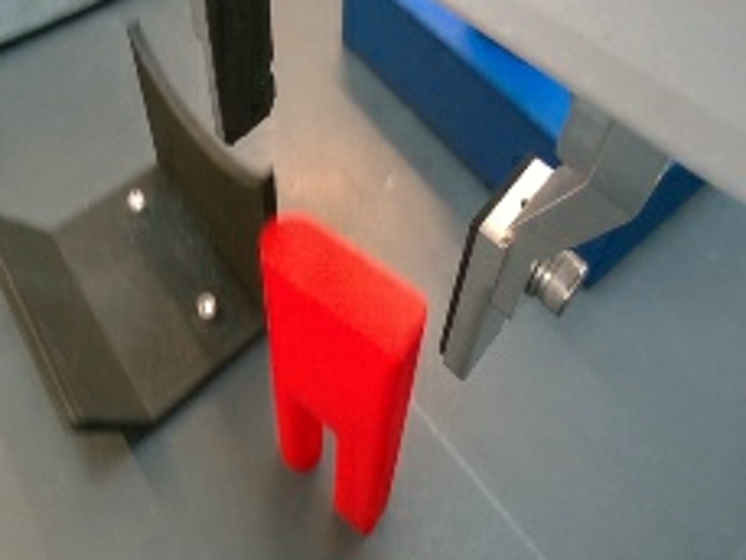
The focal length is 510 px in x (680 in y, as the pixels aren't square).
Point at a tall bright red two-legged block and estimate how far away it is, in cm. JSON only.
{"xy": [343, 333], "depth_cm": 14.5}
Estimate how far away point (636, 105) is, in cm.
6.3
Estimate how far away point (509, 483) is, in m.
0.226
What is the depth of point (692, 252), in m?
0.290
